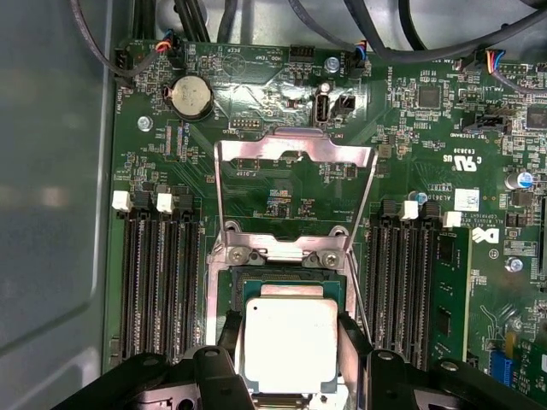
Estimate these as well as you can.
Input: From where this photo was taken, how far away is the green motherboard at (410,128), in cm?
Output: Approx. 17.8 centimeters
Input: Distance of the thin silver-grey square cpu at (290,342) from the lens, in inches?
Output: Approx. 5.9 inches
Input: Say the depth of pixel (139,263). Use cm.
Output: Approx. 17.3 centimeters
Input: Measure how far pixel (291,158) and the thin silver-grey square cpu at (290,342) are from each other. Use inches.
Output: Approx. 3.5 inches
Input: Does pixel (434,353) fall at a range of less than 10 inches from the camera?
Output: Yes
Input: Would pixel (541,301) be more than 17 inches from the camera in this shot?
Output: No
